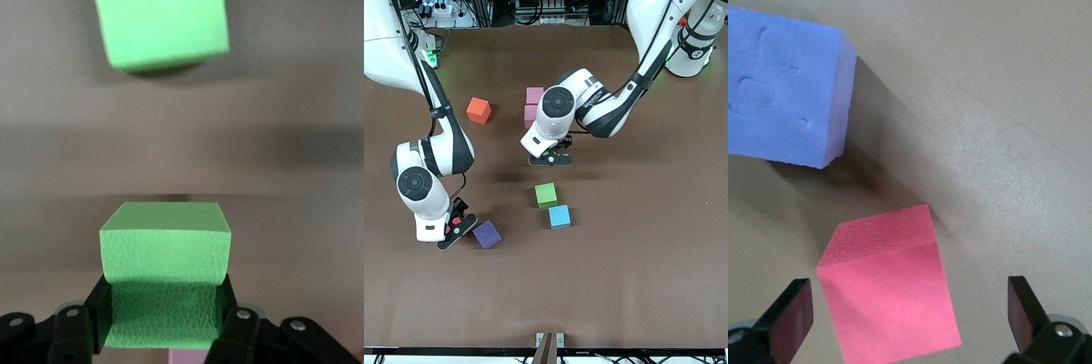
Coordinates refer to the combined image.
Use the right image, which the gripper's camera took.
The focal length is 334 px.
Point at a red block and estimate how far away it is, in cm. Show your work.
Position in the image: (889, 298)
Endpoints: (827, 303), (944, 274)
Span in pixels = √((944 − 827)² + (303 − 274)²) = 121 px
True span ≈ 5.4 cm
Depth = focal length × true span ÷ span in pixels = 334 × 5.4 ÷ 121 = 14.9 cm
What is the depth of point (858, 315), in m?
0.150
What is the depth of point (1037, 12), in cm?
20.4
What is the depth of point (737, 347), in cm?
9.8
